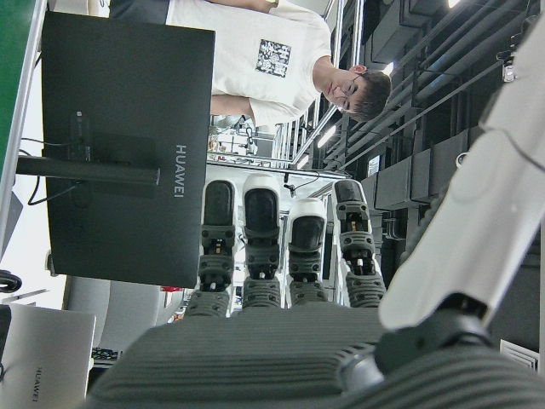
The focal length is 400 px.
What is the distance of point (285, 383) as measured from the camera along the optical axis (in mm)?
104

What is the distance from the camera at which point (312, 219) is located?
0.689ft

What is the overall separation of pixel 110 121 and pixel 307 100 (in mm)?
1124

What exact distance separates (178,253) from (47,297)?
1.641ft

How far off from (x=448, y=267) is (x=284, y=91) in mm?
1676

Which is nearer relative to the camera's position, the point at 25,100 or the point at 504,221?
the point at 504,221

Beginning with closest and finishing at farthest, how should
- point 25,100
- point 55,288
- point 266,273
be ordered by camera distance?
point 266,273 < point 25,100 < point 55,288

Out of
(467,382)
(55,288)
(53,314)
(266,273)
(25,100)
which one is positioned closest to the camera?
(467,382)

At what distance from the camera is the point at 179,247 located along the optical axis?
2.737 feet

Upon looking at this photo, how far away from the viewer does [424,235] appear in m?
0.111

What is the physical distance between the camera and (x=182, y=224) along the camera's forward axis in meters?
0.819

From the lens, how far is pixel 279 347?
0.116m

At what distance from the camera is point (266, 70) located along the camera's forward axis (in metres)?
1.649

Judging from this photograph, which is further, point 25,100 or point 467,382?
point 25,100

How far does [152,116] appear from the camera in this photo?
75.5cm

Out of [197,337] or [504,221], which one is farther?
[197,337]

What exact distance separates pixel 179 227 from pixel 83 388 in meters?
0.402

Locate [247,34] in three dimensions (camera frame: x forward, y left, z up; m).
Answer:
(1.582, 0.105, 0.693)

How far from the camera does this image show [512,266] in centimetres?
9.6

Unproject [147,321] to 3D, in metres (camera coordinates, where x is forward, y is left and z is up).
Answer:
(2.104, 0.671, -0.609)

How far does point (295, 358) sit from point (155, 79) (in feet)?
2.378

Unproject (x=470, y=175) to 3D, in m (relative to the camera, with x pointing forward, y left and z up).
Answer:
(0.101, -0.050, 0.008)

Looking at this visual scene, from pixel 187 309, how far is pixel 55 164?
629 millimetres
